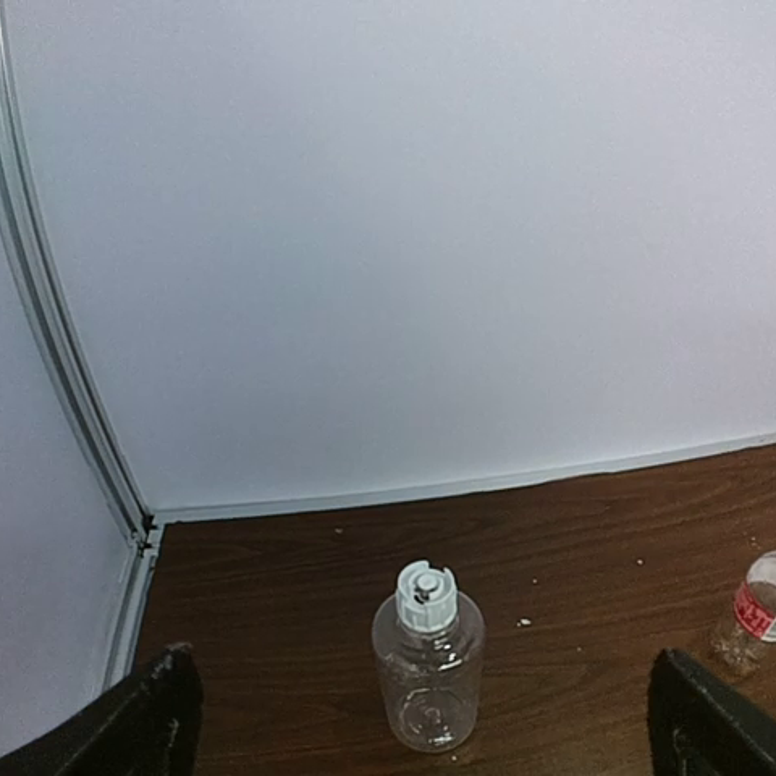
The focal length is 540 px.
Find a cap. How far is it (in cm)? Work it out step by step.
Pixel: (427, 590)
Edge pixels: (396, 597), (456, 597)
Size in the image = 456 − 396 = 60 px
Physical size ≈ 3.1 cm
Distance from the camera = focal length × physical size / size in the image = 540 × 3.1 / 60 = 27.9 cm
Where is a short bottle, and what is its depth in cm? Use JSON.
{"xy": [427, 629], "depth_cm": 27.4}
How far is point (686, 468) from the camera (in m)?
0.60
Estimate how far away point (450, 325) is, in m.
0.51
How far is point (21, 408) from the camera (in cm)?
38.4
